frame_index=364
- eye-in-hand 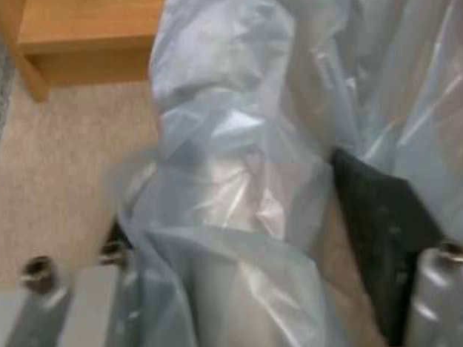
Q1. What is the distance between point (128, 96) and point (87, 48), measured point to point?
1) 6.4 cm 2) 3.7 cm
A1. 1) 6.4 cm

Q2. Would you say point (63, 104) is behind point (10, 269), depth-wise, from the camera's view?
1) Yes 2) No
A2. 1) Yes

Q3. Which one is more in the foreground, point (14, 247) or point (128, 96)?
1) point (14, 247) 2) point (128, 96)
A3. 1) point (14, 247)

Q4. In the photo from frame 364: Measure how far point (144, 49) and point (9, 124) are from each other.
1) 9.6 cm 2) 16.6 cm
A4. 2) 16.6 cm

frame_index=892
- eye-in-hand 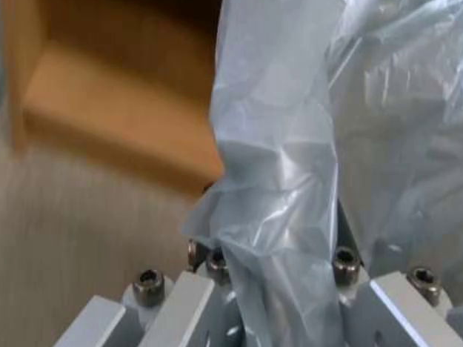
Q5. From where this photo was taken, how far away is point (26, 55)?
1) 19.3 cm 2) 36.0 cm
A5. 2) 36.0 cm

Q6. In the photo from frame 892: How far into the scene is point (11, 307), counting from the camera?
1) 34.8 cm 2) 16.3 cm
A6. 1) 34.8 cm

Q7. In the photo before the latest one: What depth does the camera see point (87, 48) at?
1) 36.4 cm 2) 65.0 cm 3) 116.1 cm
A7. 1) 36.4 cm

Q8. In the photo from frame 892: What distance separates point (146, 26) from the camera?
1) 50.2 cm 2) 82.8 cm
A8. 1) 50.2 cm

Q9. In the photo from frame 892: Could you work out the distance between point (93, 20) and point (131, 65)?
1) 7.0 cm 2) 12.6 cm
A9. 1) 7.0 cm

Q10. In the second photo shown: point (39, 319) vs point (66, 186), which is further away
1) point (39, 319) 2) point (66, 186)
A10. 2) point (66, 186)

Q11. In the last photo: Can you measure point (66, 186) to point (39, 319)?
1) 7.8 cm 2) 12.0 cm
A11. 2) 12.0 cm

